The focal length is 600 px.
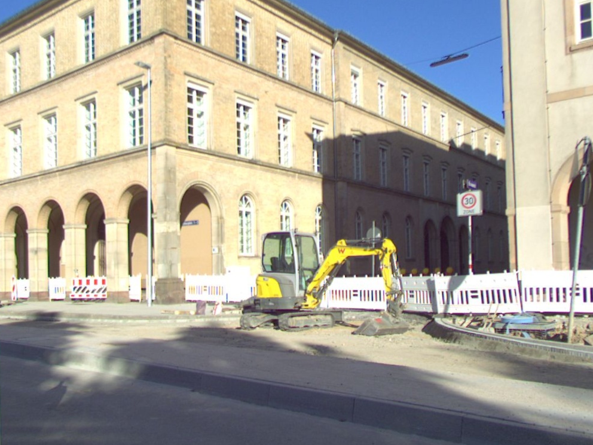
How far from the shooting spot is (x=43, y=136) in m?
27.5

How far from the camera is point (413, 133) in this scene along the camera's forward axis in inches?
1596

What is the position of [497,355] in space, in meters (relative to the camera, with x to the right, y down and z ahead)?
(3.17, 2.07, 9.79)

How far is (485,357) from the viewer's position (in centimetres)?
958

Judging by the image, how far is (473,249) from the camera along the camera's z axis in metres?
48.7

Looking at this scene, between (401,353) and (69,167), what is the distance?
2021cm

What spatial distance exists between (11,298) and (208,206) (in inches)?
496

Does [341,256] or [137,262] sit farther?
[137,262]

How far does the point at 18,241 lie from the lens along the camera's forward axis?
33.6 metres

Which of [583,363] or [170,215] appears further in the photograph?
[170,215]

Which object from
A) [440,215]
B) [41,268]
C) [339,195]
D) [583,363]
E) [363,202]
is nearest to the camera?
[583,363]

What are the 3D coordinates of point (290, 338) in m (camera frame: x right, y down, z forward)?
(-0.15, 2.38, 12.60)

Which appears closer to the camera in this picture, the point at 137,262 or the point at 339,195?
the point at 137,262

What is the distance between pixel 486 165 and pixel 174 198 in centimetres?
3703

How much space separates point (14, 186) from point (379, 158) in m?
20.8

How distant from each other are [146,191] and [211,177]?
2883 millimetres

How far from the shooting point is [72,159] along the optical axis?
25.7 metres

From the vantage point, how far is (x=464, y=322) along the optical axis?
49.4 feet

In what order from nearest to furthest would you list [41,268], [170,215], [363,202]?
1. [170,215]
2. [41,268]
3. [363,202]

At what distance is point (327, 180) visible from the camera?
31593 millimetres

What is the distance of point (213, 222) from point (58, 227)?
11665 mm

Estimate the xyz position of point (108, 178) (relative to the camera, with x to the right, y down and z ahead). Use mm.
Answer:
(-7789, -1769, 24108)

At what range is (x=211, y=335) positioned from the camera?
43.2 ft
